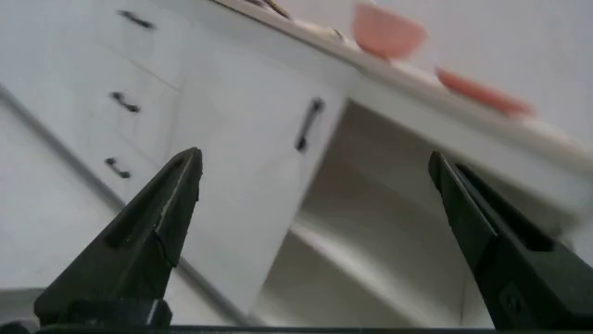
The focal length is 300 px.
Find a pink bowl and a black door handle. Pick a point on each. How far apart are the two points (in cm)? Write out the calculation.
Pink bowl: pixel (390, 35), depth ≈ 51.2 cm
Black door handle: pixel (132, 108), depth ≈ 82.2 cm
Gap across the image ≈ 60.9 cm
Depth gap = 82.2 - 51.2 = 31.0 cm
Straight-line distance = √(gap across the image² + depth gap²) = √(60.9² + 31.0²) = 68.3 cm
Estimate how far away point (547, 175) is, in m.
0.393
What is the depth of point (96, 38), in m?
0.856
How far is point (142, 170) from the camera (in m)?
0.867
